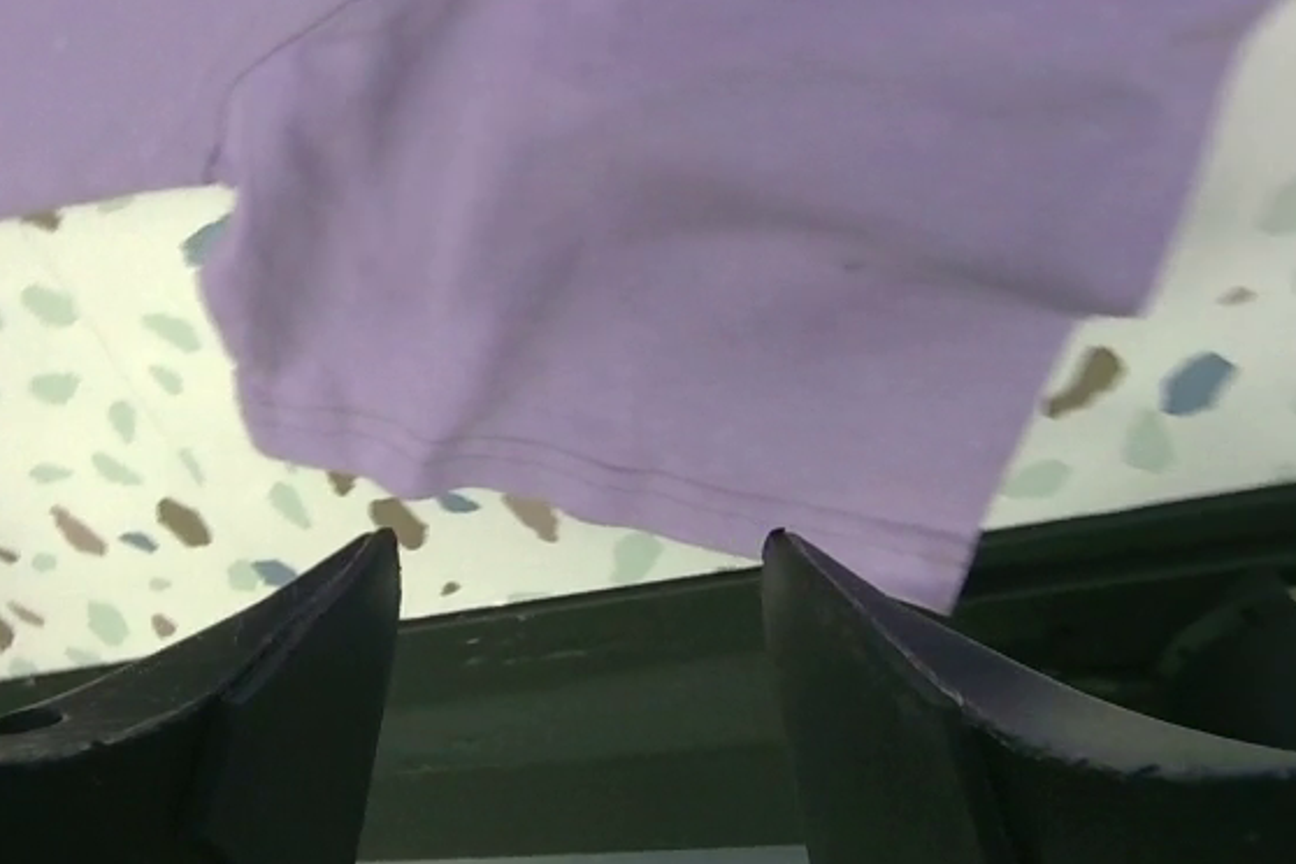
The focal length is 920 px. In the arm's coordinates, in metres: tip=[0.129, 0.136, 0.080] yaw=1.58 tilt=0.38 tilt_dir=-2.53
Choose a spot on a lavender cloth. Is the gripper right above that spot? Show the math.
Lavender cloth: at (686, 205)
Where the gripper would land: (655, 348)
Error right in the picture ≈ 0.005 m
Error up in the picture ≈ 0.035 m
Picture right, in the arm's axes = (cos(yaw), sin(yaw)) = (cos(1.58), sin(1.58)) = (-0.009, 1.000)
Picture up, in the arm's axes = (-sin(yaw), cos(yaw)) = (-1.000, -0.009)
Move = error right * picture right + error up * picture up = 0.005 * (-0.009, 1.000) + 0.035 * (-1.000, -0.009) = (-0.035, 0.005) m
New position = tip + move = (0.129, 0.136) + (-0.035, 0.005) = (0.094, 0.141) m
Distance to move = sqrt((-0.035)^2 + 0.005^2) = 0.035 m
Lined up (within 0.02 m)? 0.035 >= 0.02, so no
